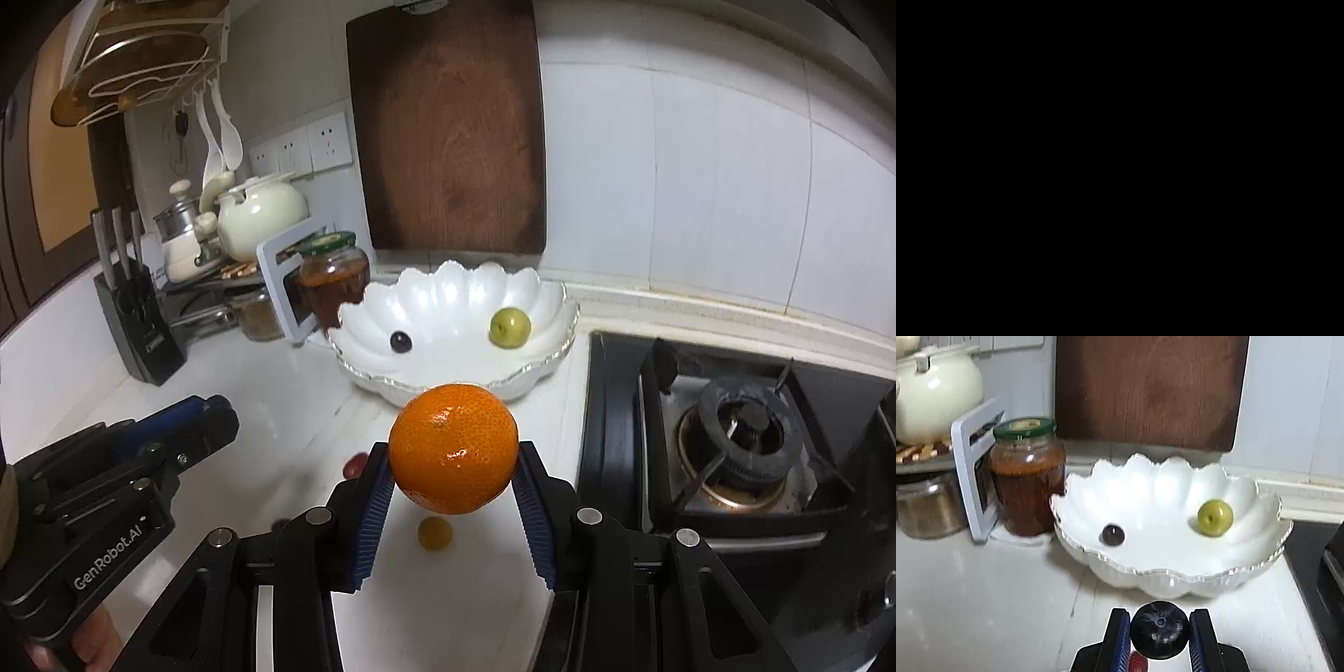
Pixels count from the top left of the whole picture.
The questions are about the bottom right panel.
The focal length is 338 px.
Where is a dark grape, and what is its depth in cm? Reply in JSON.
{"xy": [1112, 535], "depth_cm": 40.5}
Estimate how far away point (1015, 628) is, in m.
0.302
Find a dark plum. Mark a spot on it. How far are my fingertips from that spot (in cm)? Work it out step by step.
Where the fingertips would meet: pixel (1158, 620), depth ≈ 13.1 cm
Dark plum: pixel (1160, 630), depth ≈ 11.6 cm
Forward = object depth - fingertip depth = 11.6 - 13.1 = -1.5 cm
Right of the fingertips ≈ 0.1 cm
Down from the fingertips ≈ 0.0 cm
Total distance = √(forward² + right² + down²) = √((-1.5)² + 0.1² + 0.0²) = 1.5 cm
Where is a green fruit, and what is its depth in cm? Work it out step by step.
Position in the image: (1215, 517)
Edges: (1203, 535), (1225, 502)
Span in pixels = √((1225 - 1203)² + (535 - 502)²) = 40 px
Actual span ≈ 5.2 cm
Distance = focal length × actual span / span in pixels = 338 × 5.2 / 40 = 43.9 cm
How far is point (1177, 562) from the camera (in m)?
0.396
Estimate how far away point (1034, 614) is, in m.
0.322
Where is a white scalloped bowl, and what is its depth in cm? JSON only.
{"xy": [1190, 583], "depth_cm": 29.2}
